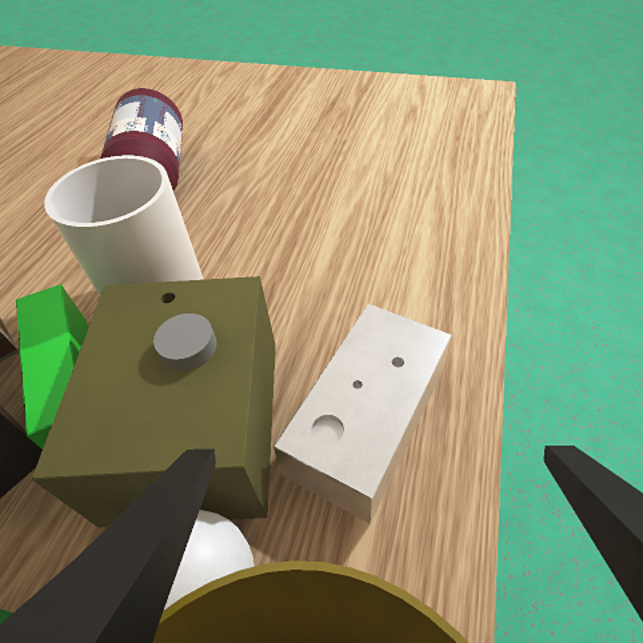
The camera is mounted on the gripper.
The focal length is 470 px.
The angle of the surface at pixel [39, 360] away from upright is 90°.
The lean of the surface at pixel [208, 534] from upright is 51°.
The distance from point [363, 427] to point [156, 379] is 4in.
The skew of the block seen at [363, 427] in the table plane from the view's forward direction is 34°.
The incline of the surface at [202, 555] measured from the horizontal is 25°.
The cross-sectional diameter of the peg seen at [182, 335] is 1in.
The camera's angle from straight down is 39°.
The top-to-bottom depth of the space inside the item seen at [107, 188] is 4in.
